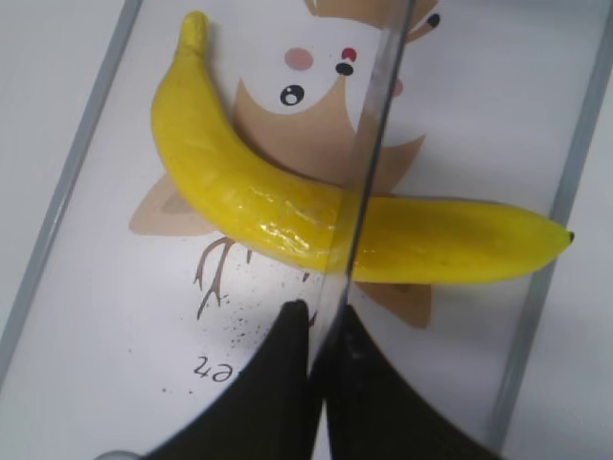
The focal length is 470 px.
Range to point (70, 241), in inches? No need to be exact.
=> roughly 8 in
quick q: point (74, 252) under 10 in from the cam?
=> yes
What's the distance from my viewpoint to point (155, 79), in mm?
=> roughly 218 mm
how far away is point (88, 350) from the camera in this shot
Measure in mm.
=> roughly 212 mm
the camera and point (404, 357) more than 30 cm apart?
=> no
